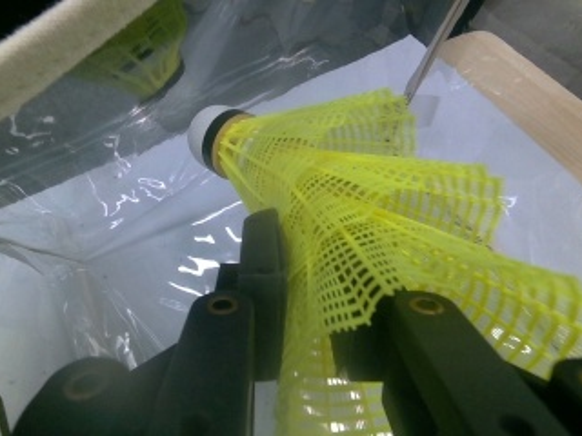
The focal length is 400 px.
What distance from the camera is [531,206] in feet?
0.930

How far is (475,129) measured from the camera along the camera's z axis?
1.036ft

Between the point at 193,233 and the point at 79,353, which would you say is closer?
the point at 79,353

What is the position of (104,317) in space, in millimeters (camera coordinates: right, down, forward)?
(-109, 58, 223)

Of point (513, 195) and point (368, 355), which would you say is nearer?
point (368, 355)

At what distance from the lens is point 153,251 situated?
0.823 ft

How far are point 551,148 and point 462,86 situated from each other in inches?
3.42

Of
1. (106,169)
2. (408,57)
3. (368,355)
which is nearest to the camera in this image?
(368,355)

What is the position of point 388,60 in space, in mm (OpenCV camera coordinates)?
(84, -137, 349)

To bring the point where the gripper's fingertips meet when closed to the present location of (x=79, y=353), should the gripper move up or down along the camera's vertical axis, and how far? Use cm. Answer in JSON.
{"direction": "down", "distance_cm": 7.1}

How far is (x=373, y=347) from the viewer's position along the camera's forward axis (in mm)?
73

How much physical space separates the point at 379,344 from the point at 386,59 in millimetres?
328

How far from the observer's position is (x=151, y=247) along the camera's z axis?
252 millimetres

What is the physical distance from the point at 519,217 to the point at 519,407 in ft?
0.856

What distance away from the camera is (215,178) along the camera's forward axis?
0.922ft

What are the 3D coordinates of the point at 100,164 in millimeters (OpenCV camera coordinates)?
(-141, -40, 283)

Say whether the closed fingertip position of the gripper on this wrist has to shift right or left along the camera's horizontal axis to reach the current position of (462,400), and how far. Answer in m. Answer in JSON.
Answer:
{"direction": "right", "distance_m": 0.020}

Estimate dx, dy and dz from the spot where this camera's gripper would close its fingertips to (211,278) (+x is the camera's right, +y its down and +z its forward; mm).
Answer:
(-51, 32, 132)

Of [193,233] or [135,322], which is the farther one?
[193,233]

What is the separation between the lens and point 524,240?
26.9cm

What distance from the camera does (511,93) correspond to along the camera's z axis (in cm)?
36.0

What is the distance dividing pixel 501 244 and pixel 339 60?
0.201m

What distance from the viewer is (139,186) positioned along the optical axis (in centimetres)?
27.5

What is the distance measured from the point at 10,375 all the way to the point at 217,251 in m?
0.135

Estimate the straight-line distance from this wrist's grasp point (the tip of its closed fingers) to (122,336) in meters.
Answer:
0.157

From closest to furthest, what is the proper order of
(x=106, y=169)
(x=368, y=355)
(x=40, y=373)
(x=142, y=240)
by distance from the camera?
(x=368, y=355) < (x=40, y=373) < (x=142, y=240) < (x=106, y=169)

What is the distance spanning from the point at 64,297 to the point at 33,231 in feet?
0.187
